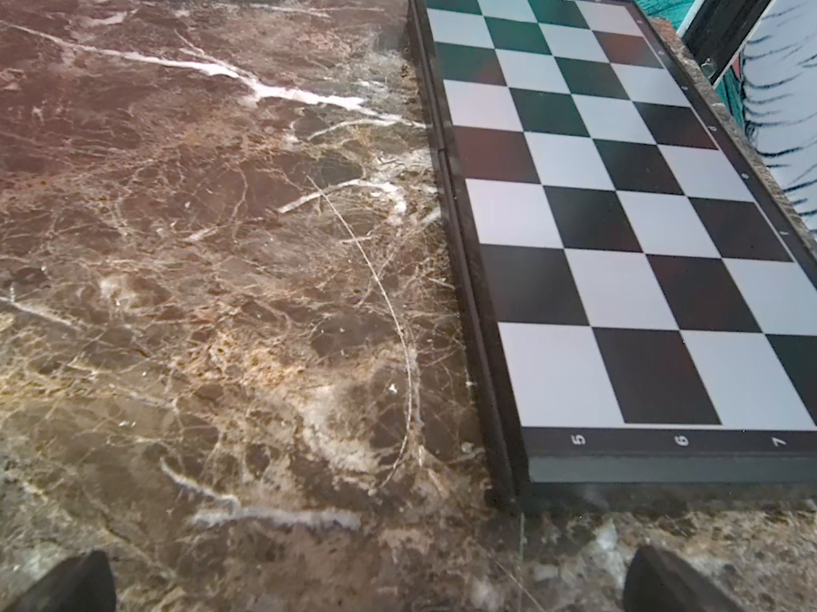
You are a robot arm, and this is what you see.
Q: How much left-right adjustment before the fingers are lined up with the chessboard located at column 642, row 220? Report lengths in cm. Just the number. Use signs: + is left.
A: -11.0
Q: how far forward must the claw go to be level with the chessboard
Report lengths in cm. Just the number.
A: 13.6
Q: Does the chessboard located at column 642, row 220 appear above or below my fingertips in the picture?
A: above
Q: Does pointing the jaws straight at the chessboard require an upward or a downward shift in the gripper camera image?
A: up
